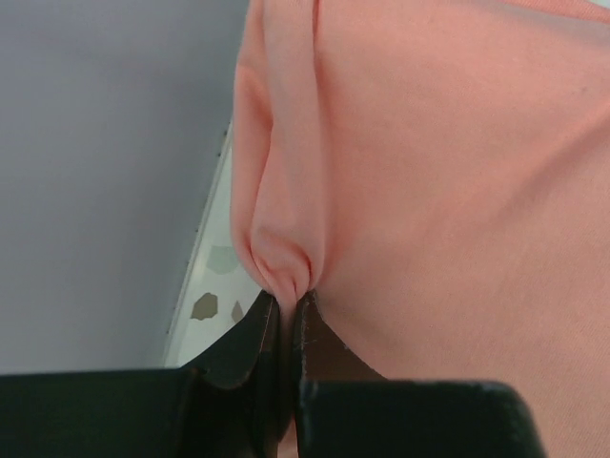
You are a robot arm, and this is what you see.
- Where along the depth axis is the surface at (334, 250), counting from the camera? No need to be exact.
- It's 0.14 m away.
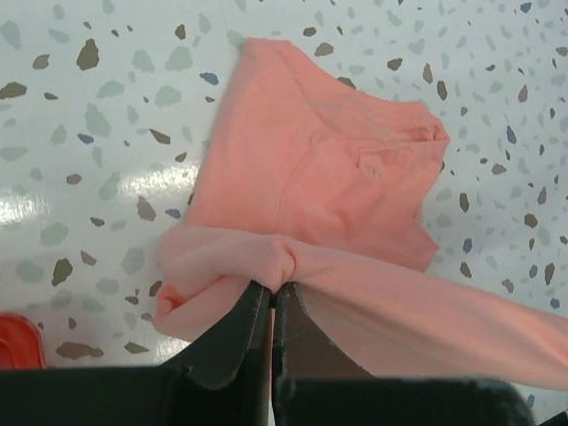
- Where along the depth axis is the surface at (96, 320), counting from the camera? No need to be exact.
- It's 0.31 m away.
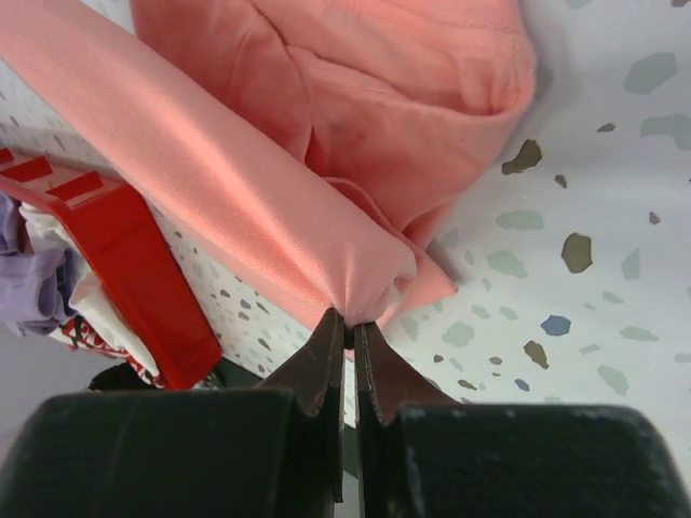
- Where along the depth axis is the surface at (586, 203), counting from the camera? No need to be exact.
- It's 0.16 m away.
